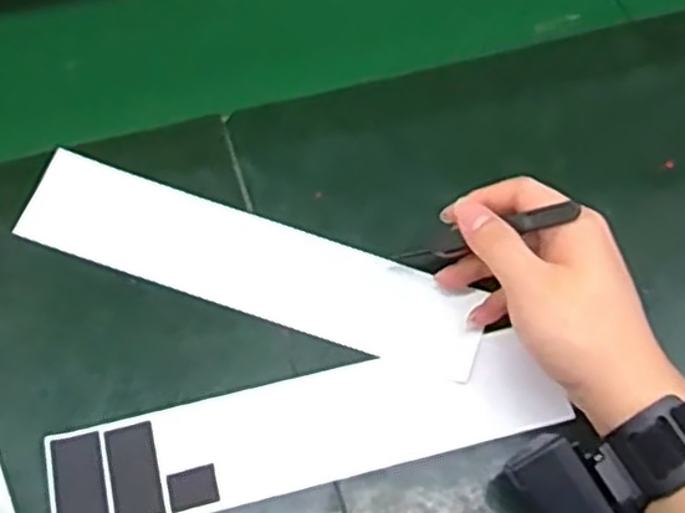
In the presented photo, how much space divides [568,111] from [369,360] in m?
0.21

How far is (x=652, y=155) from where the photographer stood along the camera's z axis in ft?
1.65

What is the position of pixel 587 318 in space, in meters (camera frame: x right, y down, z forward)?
(0.112, 0.028, 0.368)

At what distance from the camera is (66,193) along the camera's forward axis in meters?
0.48

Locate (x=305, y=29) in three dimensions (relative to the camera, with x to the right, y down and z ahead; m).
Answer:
(-0.025, -0.153, 0.557)

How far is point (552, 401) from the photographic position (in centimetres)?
42.7

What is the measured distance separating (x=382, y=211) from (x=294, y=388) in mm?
117

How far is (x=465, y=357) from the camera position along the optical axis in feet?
1.44

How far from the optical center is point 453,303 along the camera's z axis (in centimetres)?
45.2

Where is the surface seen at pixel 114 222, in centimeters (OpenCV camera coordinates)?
(-13.0, -1.9, 47.6)

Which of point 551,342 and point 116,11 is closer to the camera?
point 551,342

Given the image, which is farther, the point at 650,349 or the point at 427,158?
the point at 427,158

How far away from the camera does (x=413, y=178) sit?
486mm

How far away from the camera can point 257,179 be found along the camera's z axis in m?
0.49

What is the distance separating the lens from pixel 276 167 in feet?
1.61

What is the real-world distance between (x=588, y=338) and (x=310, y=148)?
0.21m

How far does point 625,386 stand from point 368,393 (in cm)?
13.5

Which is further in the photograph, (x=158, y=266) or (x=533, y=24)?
(x=533, y=24)

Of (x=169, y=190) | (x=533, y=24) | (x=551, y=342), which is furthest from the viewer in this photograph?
(x=533, y=24)

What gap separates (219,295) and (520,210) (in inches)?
6.87

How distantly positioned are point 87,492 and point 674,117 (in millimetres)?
411

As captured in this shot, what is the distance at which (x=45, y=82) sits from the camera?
0.54 m

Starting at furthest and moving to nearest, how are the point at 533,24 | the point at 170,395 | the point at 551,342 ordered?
the point at 533,24, the point at 170,395, the point at 551,342
